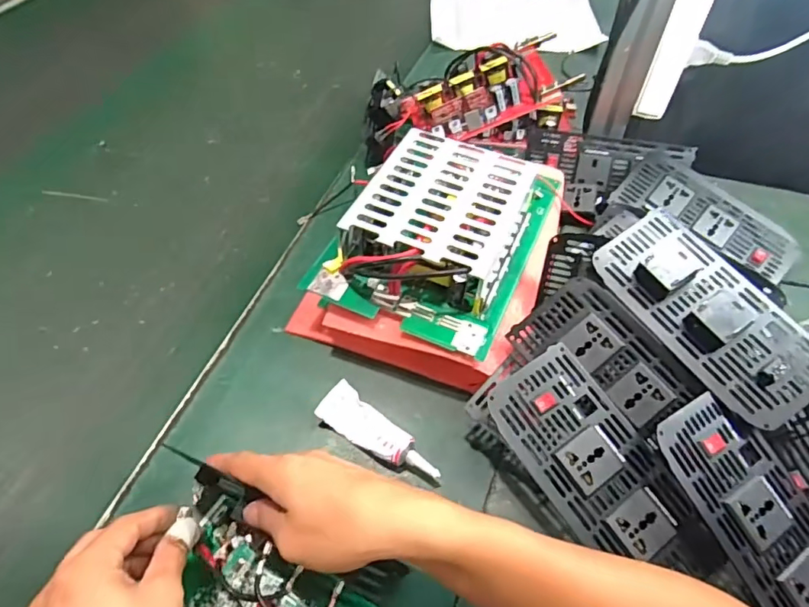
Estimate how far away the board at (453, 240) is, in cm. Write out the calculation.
Edges: (492, 150), (405, 333)
Real size: about 19.6 cm
Size in the image = sqrt((492 - 405)^2 + (333 - 150)^2) = 203 px
Focal length: about 510 px
Depth = focal length * real size / size in the image = 510 * 19.6 / 203 = 49.2 cm
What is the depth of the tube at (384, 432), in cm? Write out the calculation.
Edges: (329, 390), (438, 483)
Real size: about 12.3 cm
Size in the image = sqrt((438 - 329)^2 + (483 - 390)^2) = 143 px
Depth = focal length * real size / size in the image = 510 * 12.3 / 143 = 43.9 cm
